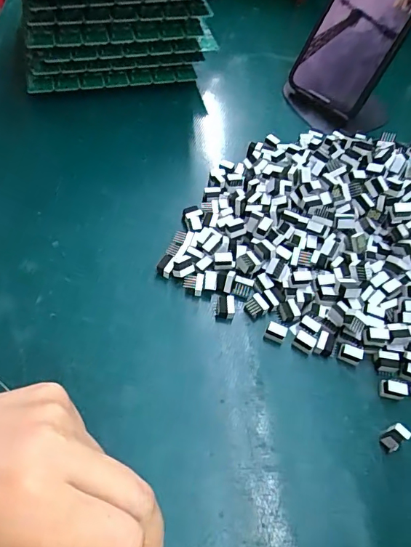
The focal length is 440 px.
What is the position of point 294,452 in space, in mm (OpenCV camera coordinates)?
(49, 98, 248)

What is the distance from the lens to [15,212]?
0.310 m

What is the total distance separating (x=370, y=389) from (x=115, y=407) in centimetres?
15.2

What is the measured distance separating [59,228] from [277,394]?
0.604 ft

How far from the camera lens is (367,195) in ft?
1.010

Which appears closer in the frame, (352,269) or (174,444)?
(174,444)

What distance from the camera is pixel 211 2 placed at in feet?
1.173

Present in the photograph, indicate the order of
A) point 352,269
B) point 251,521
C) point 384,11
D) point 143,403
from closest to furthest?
point 251,521 → point 143,403 → point 352,269 → point 384,11

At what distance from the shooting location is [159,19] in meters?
0.349

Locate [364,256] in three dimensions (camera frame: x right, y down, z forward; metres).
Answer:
(0.105, -0.012, 0.291)

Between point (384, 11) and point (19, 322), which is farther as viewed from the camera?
point (384, 11)

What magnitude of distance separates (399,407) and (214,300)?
0.128m

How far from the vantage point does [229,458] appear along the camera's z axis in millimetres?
242

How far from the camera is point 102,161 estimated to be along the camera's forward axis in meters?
0.350

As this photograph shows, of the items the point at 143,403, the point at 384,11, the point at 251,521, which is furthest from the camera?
the point at 384,11

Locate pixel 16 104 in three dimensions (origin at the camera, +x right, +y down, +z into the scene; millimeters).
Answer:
(-165, -147, 366)

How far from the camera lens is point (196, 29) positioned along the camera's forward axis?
36.7 centimetres

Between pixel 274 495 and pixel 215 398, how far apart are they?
0.057 metres

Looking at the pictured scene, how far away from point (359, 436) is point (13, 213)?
0.269 m

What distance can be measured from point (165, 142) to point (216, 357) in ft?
0.641

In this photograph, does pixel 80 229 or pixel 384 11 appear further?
pixel 384 11

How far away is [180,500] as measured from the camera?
0.231 m

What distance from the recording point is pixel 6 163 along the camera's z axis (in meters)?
0.335
